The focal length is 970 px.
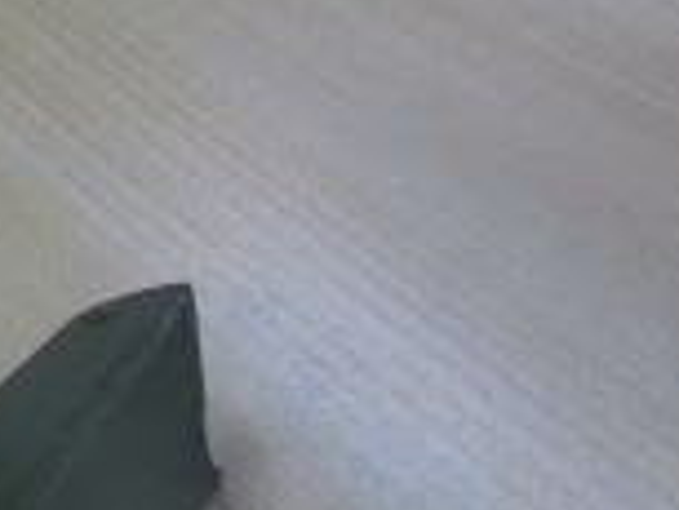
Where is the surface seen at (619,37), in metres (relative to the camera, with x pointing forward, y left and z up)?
(0.131, -0.039, 0.030)

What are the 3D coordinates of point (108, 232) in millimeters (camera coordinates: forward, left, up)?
(125, 28, 3)

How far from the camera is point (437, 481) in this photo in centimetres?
10.3

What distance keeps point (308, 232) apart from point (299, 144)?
1.4cm

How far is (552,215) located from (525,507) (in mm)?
37

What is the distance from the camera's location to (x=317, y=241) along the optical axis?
0.120m

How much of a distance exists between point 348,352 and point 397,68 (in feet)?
0.140

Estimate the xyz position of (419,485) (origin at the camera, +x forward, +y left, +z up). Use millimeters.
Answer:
(103, -9, -25)

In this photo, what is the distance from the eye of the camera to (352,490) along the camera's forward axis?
0.104 metres

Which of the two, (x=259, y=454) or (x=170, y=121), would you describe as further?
(x=170, y=121)

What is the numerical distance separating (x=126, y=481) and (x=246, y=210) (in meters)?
0.058

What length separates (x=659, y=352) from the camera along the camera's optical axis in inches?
4.20

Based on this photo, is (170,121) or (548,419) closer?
(548,419)

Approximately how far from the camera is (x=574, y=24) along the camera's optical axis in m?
0.133

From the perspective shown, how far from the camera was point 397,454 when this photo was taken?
0.105 metres

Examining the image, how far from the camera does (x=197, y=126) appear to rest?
0.132 m

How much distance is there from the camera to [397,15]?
0.138 meters

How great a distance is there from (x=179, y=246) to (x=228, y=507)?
0.034 metres

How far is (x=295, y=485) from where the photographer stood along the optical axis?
0.105 meters

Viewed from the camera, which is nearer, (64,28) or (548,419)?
(548,419)

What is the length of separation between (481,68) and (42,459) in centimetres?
8.8
